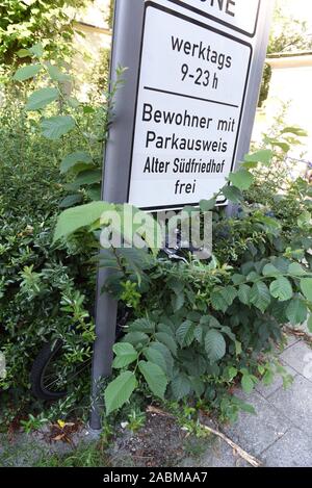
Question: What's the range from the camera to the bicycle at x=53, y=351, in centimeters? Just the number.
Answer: 209.3

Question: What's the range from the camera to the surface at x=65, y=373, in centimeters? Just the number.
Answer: 213.3

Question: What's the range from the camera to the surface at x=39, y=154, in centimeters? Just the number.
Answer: 231.6

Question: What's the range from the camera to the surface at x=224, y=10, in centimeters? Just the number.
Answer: 184.1

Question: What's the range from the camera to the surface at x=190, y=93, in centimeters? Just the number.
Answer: 183.3

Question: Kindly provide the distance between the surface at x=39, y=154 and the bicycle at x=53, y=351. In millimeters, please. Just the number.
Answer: 1019

